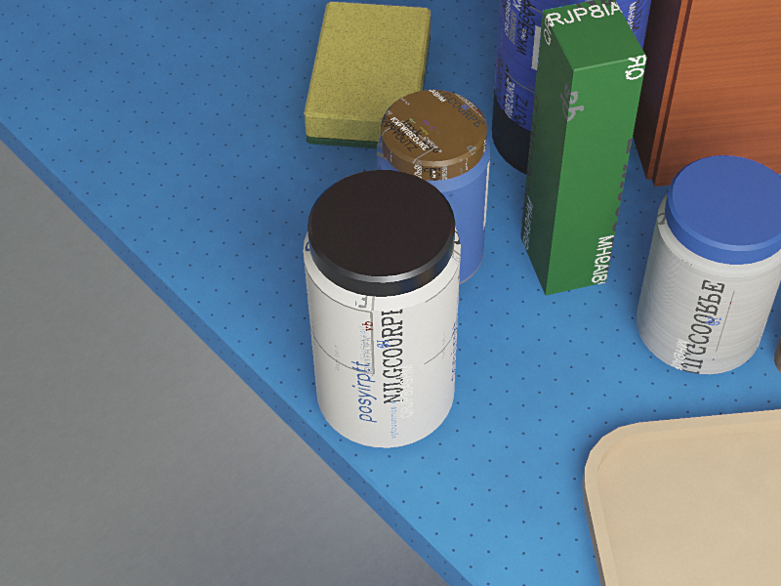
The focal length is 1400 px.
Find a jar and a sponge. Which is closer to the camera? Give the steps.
Jar: pixel (713, 265), depth: about 72.4 cm
Sponge: pixel (364, 70), depth: about 91.5 cm
Compare the depths: 72.4 < 91.5
Closer: jar
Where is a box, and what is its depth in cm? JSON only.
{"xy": [580, 142], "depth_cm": 73.4}
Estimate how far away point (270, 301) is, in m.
0.836
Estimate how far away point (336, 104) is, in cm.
89.6
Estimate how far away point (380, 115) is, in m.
0.890
